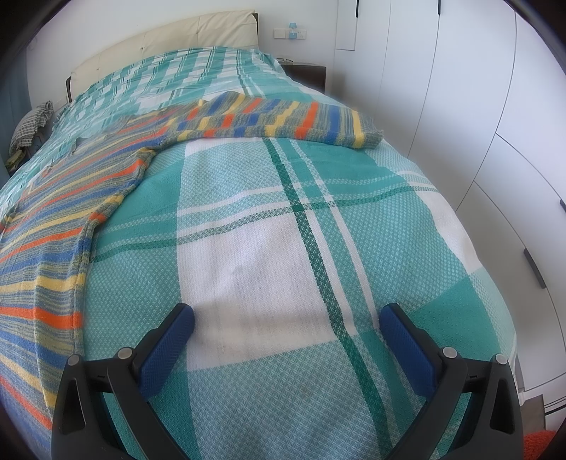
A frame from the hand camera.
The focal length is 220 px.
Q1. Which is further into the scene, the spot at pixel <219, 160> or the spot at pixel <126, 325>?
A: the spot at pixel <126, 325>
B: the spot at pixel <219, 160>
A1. B

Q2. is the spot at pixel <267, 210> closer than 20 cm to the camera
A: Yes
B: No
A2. A

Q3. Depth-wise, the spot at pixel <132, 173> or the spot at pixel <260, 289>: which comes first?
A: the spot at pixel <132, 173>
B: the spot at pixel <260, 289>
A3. B

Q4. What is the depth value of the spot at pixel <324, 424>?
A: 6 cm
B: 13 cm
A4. A

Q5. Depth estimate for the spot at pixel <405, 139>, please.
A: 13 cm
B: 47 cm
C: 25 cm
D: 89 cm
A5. D

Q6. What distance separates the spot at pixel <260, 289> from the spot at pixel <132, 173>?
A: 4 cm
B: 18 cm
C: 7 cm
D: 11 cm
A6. B

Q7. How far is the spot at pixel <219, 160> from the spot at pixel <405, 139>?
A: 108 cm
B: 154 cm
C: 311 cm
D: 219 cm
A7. A

